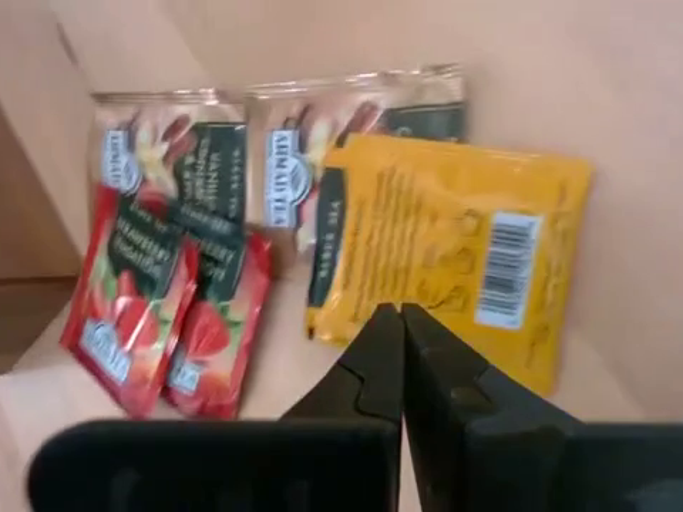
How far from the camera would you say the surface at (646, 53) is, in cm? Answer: About 11.2 cm
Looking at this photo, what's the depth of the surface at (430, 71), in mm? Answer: About 139 mm
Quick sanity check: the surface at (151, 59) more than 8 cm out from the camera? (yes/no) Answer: Yes
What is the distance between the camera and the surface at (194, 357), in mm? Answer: About 168 mm
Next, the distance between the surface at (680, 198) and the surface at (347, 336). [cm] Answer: About 9.6 cm
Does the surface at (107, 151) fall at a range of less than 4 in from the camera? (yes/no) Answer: No
